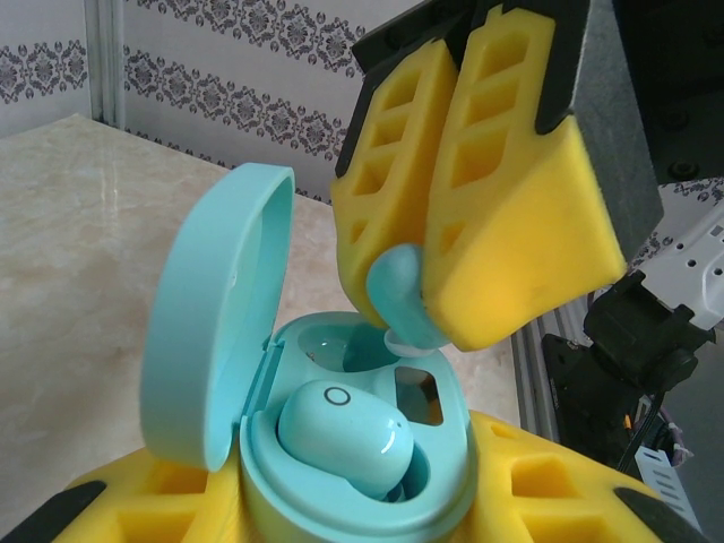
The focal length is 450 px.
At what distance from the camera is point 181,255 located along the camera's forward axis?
61mm

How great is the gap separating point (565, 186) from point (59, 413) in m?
0.362

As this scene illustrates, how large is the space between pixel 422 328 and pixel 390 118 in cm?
5.1

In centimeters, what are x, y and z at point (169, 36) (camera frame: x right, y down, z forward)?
(-28.5, -36.7, 67.7)

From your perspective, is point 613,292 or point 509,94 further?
point 613,292

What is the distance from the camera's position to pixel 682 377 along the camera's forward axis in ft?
1.212

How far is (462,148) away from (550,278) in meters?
0.029

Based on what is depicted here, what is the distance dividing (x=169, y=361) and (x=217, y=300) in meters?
0.010

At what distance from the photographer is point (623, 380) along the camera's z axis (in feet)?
1.350

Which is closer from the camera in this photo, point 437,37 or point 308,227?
point 437,37

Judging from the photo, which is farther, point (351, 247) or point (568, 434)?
point (568, 434)

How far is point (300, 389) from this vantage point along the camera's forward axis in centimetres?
7.4

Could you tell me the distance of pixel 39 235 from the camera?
1.483 feet

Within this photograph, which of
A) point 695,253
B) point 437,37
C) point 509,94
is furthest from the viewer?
point 695,253

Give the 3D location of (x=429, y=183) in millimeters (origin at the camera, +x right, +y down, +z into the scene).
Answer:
(16, -19, 94)

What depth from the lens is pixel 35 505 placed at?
0.872ft

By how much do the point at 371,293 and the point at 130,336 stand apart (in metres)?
0.362

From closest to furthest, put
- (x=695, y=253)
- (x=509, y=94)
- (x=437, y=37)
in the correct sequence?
(x=509, y=94) → (x=437, y=37) → (x=695, y=253)

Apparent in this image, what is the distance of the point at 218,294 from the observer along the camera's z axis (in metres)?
0.059

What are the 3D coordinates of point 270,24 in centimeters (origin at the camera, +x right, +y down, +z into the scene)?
(-12.0, -36.1, 63.6)

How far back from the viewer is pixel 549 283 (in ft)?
0.259

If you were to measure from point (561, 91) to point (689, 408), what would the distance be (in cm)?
60.4

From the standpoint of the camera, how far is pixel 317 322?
0.101m
